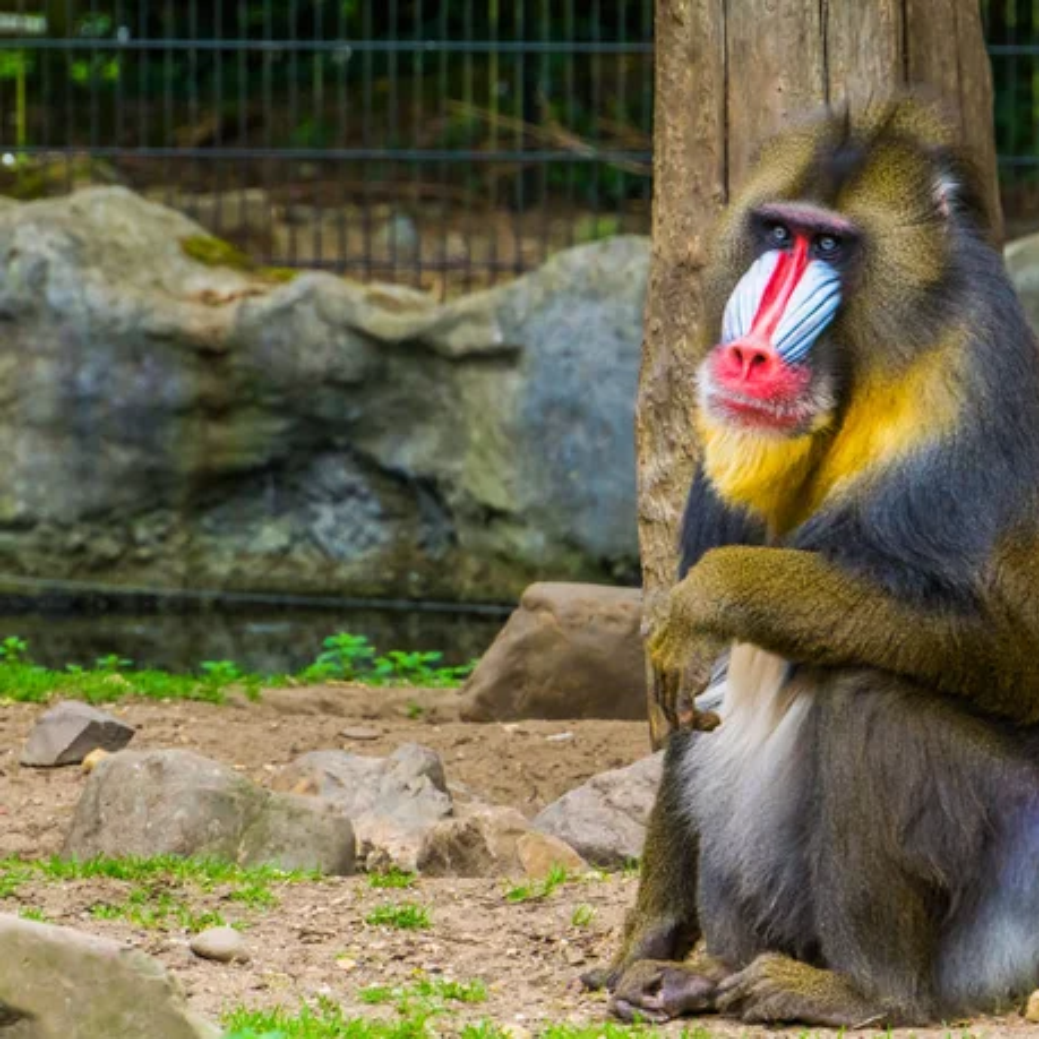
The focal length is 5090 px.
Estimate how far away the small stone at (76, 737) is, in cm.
1568.7
